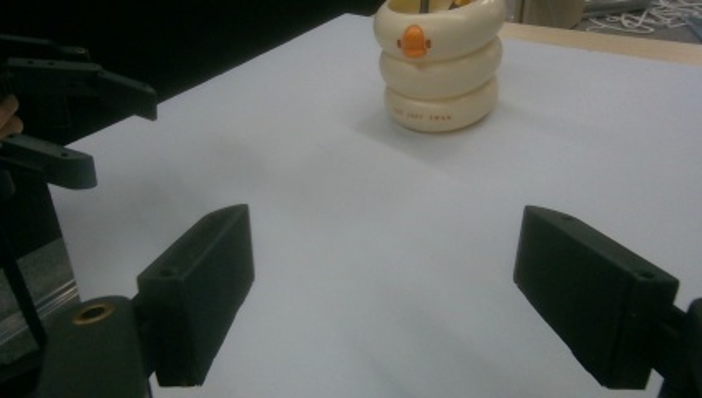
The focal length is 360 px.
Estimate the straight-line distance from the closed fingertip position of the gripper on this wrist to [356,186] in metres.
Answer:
0.176

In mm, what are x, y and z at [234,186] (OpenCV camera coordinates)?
(-102, -11, 318)

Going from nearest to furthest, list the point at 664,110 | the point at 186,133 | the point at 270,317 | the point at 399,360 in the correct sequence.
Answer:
the point at 399,360 < the point at 270,317 < the point at 664,110 < the point at 186,133

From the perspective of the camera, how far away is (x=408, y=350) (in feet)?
0.614

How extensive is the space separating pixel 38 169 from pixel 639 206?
0.348 metres

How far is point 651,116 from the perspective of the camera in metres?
0.281

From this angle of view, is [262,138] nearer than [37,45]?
No

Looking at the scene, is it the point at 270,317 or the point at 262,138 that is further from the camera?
the point at 262,138

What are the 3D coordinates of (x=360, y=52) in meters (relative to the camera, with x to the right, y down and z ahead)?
(0.013, -0.194, 0.476)

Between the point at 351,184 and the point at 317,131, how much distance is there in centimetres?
9.3

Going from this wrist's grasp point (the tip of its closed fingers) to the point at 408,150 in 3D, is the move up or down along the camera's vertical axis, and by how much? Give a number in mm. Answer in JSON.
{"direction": "up", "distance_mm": 48}

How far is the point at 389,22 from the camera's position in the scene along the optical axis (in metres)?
0.272

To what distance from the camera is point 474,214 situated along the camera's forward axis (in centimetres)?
24.4

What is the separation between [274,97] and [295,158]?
0.444 ft

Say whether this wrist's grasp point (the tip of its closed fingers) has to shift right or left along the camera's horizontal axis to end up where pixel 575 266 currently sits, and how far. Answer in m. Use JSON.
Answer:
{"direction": "right", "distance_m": 0.040}

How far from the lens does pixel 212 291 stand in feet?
0.245

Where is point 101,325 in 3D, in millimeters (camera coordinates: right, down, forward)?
(-40, 21, 58)

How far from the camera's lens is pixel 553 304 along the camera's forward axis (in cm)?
8.5

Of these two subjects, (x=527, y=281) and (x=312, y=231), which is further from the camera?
(x=312, y=231)

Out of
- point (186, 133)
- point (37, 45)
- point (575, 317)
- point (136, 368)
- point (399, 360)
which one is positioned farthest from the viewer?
point (186, 133)

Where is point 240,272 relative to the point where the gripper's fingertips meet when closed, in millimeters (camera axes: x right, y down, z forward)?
(-36, 12, -24)

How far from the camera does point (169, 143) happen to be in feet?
1.299

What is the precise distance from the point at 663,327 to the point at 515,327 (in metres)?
0.130

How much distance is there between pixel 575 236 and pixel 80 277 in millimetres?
324

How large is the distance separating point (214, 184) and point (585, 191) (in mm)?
293

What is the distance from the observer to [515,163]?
273 mm

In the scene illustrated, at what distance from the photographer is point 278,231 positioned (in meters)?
0.268
